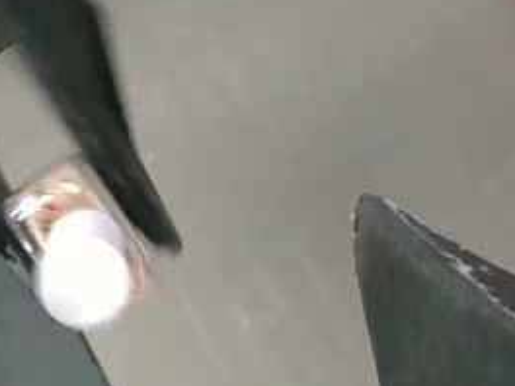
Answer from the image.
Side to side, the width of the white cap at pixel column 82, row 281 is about two centimetres.
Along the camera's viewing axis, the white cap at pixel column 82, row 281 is sixteen centimetres out.
